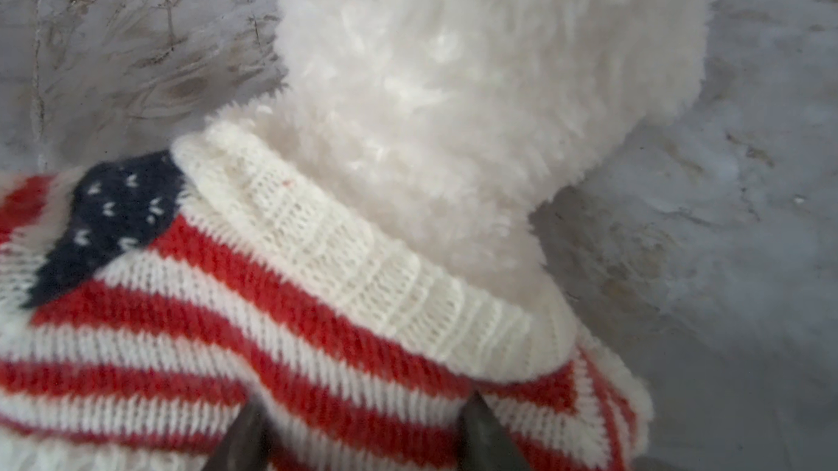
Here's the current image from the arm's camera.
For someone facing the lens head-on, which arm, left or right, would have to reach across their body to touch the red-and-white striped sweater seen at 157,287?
left
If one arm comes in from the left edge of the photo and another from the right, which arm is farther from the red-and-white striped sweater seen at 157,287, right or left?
right
